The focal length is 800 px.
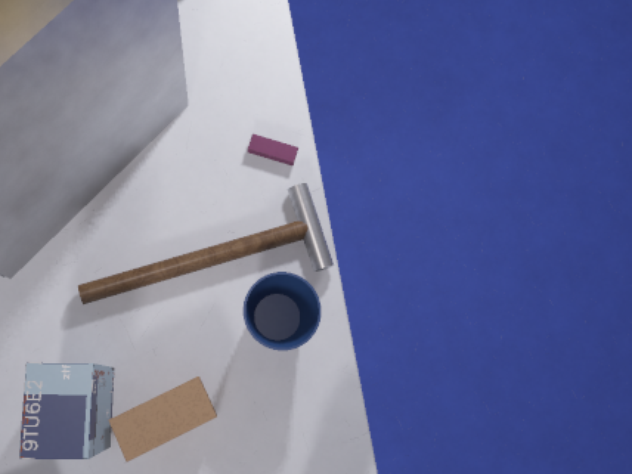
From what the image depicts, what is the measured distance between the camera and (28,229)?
2.898 feet

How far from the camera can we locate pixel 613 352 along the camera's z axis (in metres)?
1.834

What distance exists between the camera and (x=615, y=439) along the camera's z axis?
5.898 ft

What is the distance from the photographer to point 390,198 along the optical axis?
183.9 cm

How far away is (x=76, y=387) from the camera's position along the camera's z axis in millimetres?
791

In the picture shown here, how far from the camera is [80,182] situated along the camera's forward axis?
2.978 ft

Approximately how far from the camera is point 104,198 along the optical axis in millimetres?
995
